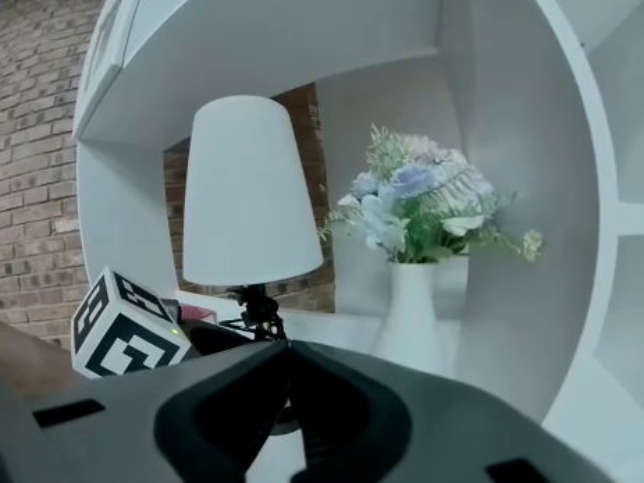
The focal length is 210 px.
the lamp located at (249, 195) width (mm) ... 116
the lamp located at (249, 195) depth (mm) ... 166
